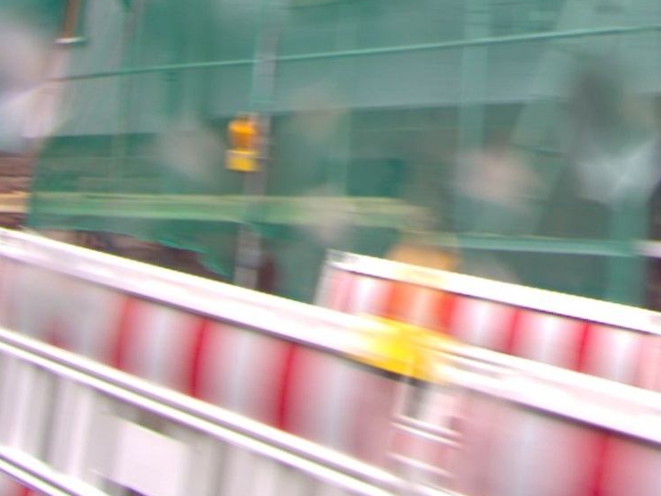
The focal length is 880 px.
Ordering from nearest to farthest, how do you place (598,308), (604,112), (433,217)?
1. (598,308)
2. (604,112)
3. (433,217)

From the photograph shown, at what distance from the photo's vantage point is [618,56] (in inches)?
201

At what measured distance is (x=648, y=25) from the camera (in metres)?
4.76

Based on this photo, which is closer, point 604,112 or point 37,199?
point 604,112

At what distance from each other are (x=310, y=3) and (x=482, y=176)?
230cm

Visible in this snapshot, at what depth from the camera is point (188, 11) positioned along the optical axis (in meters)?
7.55

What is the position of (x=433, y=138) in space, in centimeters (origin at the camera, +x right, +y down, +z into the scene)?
(68, -70, 583)

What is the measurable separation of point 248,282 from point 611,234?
2292 millimetres

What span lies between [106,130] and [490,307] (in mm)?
3737

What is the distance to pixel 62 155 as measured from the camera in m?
7.27

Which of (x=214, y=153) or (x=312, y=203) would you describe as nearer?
(x=312, y=203)

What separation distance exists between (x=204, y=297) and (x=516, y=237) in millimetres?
3484

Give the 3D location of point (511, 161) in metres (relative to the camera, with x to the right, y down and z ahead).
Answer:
(1.13, -0.52, 5.42)

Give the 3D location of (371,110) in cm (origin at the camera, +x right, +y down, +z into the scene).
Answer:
(30, -96, 643)

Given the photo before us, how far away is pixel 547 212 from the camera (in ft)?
15.4

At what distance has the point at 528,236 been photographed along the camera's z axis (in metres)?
4.81

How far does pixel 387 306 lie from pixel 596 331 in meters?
1.25

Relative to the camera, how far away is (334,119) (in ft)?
20.7

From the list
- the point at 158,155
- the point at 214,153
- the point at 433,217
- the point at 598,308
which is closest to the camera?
the point at 598,308

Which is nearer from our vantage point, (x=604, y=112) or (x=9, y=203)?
(x=604, y=112)

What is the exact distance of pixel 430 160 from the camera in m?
5.74

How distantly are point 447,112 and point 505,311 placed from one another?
162 centimetres

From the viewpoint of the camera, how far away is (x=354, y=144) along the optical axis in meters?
6.25
